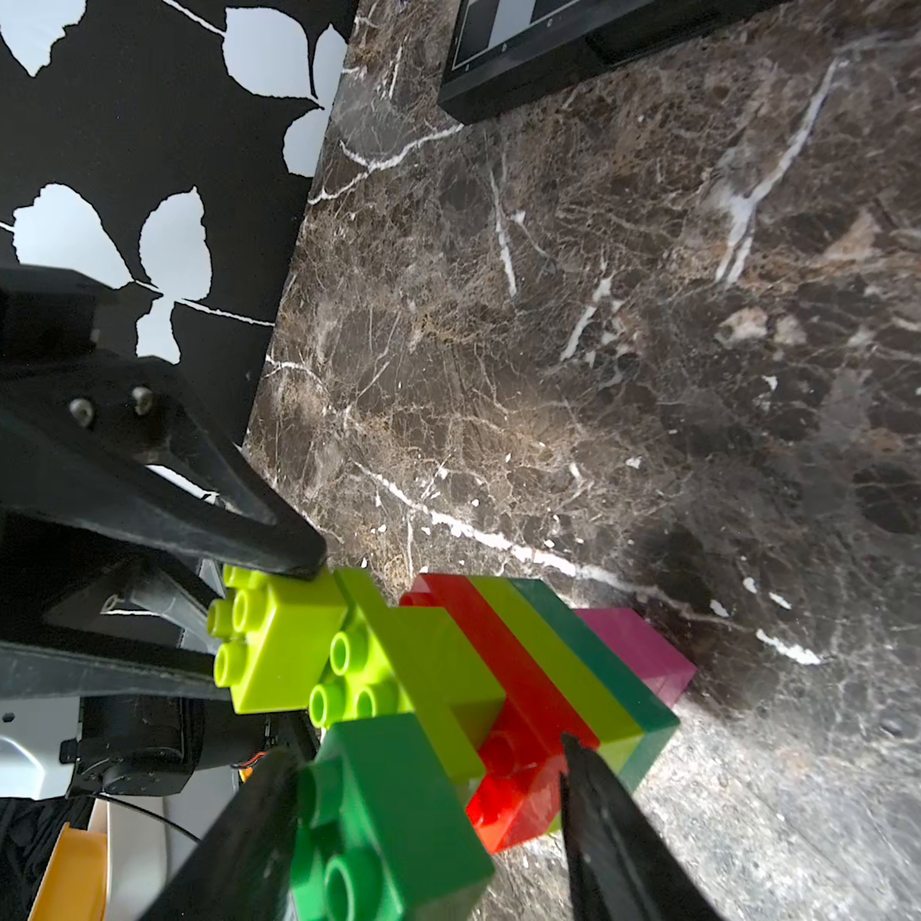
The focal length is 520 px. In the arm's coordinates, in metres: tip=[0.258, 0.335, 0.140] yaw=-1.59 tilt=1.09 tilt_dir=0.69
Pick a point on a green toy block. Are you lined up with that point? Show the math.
Green toy block: pixel (388, 852)
Going straight down, the gripper lands at: (428, 768)
Gap right in the image ≈ 0.007 m, after correcting for the viewing angle (in raw pixels, the point is left of the landing spot)
Gap up in the image ≈ -0.008 m
Image right, in the arm's axes = (cos(yaw), sin(yaw)) = (cos(-1.59), sin(-1.59)) = (-0.019, -1.000)
Image up, in the arm's axes = (-sin(yaw), cos(yaw)) = (1.000, -0.019)
Move = gap right × image right + gap up × image up = 0.007 × (-0.019, -1.000) + (-0.008) × (1.000, -0.019) = (-0.008, -0.007) m
Target = tip + move = (0.258, 0.335) + (-0.008, -0.007) = (0.250, 0.328) m
Distance to move = √((-0.008)² + (-0.007)²) = 0.011 m
Lined up (within 0.02 m)? 0.011 < 0.02, so yes
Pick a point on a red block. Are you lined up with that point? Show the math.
Red block: pixel (516, 800)
Going straight down, the gripper lands at: (428, 768)
Gap right in the image ≈ -0.009 m, after correcting for the viewing angle (in raw pixels, the point is right of the landing spot)
Gap up in the image ≈ -0.011 m
Image right, in the arm's axes = (cos(yaw), sin(yaw)) = (cos(-1.59), sin(-1.59)) = (-0.019, -1.000)
Image up, in the arm's axes = (-sin(yaw), cos(yaw)) = (1.000, -0.019)
Move = gap right × image right + gap up × image up = -0.009 × (-0.019, -1.000) + (-0.011) × (1.000, -0.019) = (-0.011, 0.009) m
Target = tip + move = (0.258, 0.335) + (-0.011, 0.009) = (0.247, 0.344) m
Distance to move = √((-0.011)² + 0.009²) = 0.014 m
Lined up (within 0.02 m)? 0.014 < 0.02, so yes
